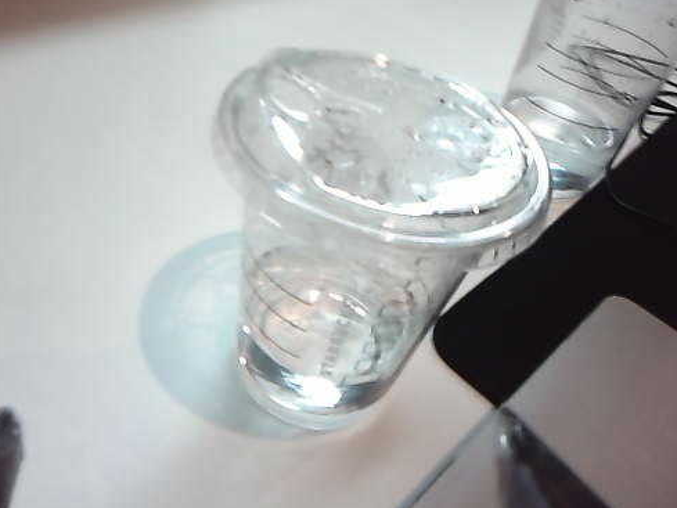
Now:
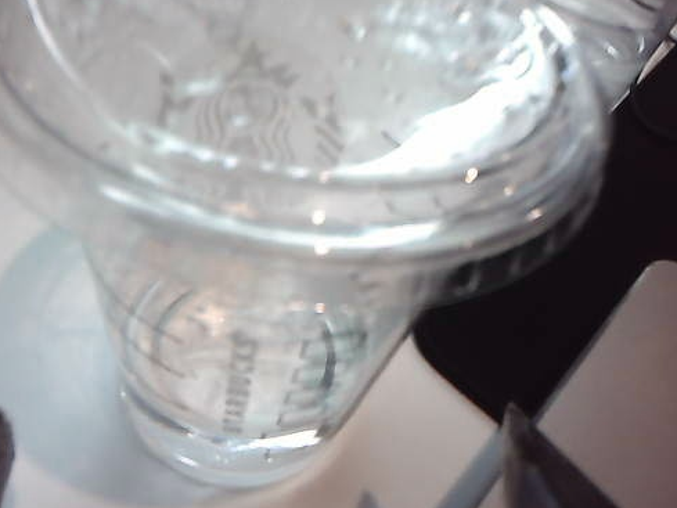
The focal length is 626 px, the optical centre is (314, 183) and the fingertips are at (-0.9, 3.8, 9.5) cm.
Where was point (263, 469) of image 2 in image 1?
[332, 419]
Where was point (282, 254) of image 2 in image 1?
[366, 239]
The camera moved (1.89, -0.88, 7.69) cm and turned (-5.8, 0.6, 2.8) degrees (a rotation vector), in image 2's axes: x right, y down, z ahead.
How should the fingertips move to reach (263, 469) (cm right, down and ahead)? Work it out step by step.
Match in image 1: (332, 419)
Lens distortion: small
Without the rotation = (332, 419) rotated by (5.8, -0.6, -2.8) degrees = (335, 348)
Shift in y = 348 − 469 = -121 px
Pixels from centre = 348 − 183 = 165 px
Depth = (focal length × move down − pixels from centre × move ahead) / shift = (626 × (-0.88) − 165 × 7.69) / (-121) = (-550.88 − 1268.85) / (-121) = -1819.73 / (-121) = 15.0 cm
Right of the camera = (x − centre x) × depth / focal length = (263 − 314) × 15.0 / 626 = -1.2 cm
Down from the camera = (y − centre y) × depth / focal length = (469 − 183) × 15.0 / 626 = 6.9 cm
From the fingertips = (right, down, depth) − fingertips = (-1.2, 6.9, 15.0) − (-0.9, 3.8, 9.5) = (-0.3, 3.1, 5.5) cm
Between the fingers? no
